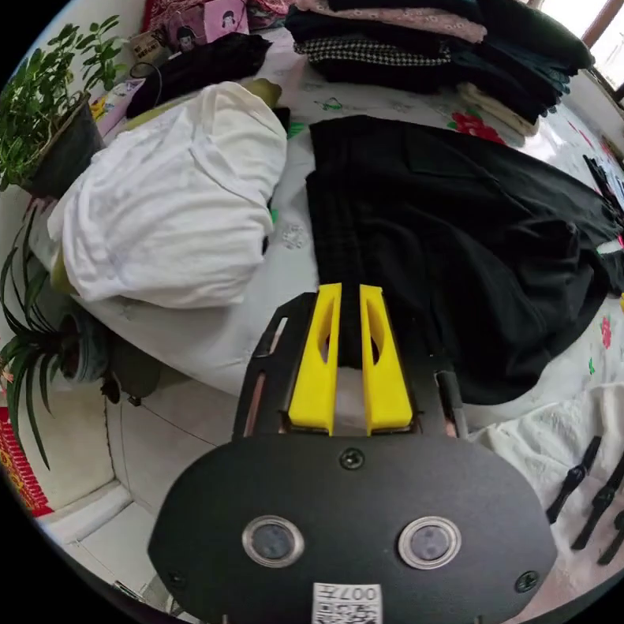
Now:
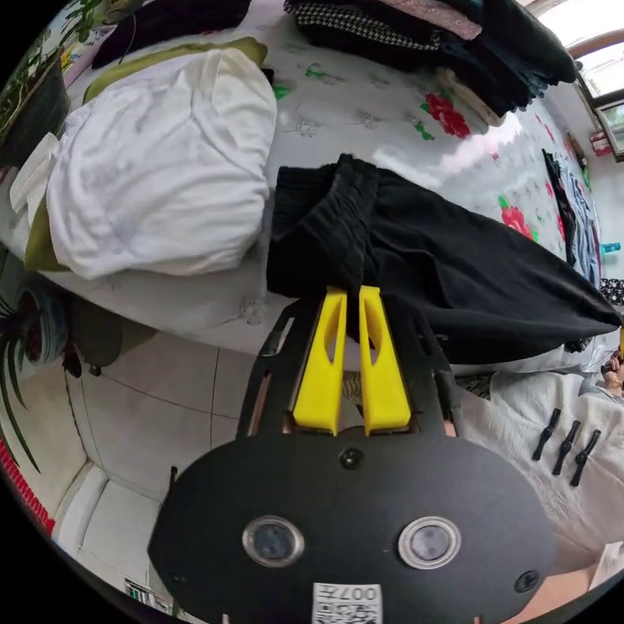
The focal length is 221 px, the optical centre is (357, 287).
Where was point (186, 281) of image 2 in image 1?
[193, 318]
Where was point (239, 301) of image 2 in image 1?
[244, 341]
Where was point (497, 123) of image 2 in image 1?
[532, 132]
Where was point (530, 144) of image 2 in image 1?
[571, 153]
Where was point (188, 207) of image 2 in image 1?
[174, 234]
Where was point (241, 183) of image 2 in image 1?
[235, 209]
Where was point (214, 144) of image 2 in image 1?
[205, 171]
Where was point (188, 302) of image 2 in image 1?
[195, 340]
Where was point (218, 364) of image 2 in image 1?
hidden
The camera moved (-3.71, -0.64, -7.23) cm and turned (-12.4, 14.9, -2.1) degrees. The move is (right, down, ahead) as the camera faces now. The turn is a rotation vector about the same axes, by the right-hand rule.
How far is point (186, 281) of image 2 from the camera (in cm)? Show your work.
In image 1: (193, 318)
Lens distortion: too large to triangulate
Depth ≈ 25.9 cm
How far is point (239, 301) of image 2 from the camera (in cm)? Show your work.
In image 1: (244, 341)
Lens distortion: too large to triangulate
Depth ≈ 29.2 cm
